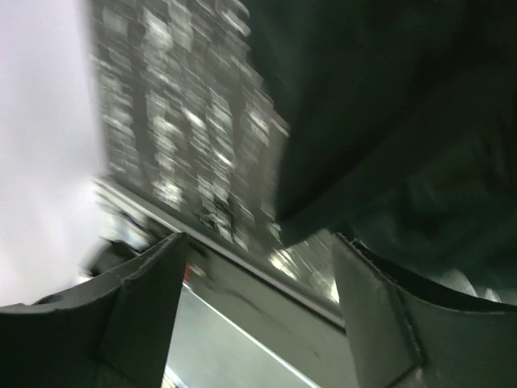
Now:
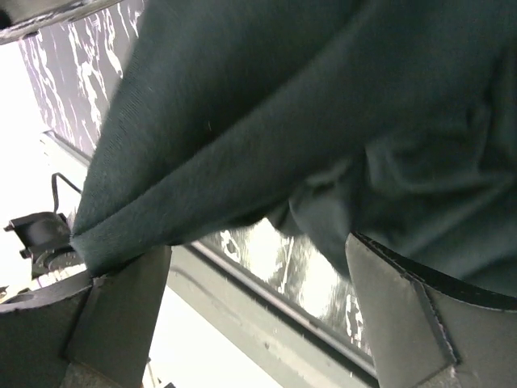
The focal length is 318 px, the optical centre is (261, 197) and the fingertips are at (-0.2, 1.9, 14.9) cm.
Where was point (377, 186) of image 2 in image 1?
[415, 205]
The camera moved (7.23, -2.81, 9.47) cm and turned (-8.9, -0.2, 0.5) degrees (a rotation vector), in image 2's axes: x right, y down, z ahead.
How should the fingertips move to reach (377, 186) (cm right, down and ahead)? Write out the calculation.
In image 1: (415, 205)
Lens distortion: small
With the camera's turn undone = (415, 205) rotated by (8.9, 0.2, -0.5) degrees = (418, 154)
Parallax in x = 418 - 377 = 41 px
Pixels from centre = 418 - 261 = 157 px
Depth = (focal length * move right - pixels from centre * move ahead) / parallax = (318 * 7.23 - 157 * 9.47) / 41 = (2299.14 - 1486.79) / 41 = 812.35 / 41 = 19.8 cm
Right of the camera = (x - centre x) * depth / focal length = (377 - 261) * 19.8 / 318 = 7.2 cm
Down from the camera = (y - centre y) * depth / focal length = (186 - 197) * 19.8 / 318 = -0.7 cm
From the fingertips = (right, down, depth) - fingertips = (7.2, -0.7, 19.8) - (-0.2, 1.9, 14.9) = (7.4, -2.6, 4.9) cm
Would the fingertips close on that exact spot? no
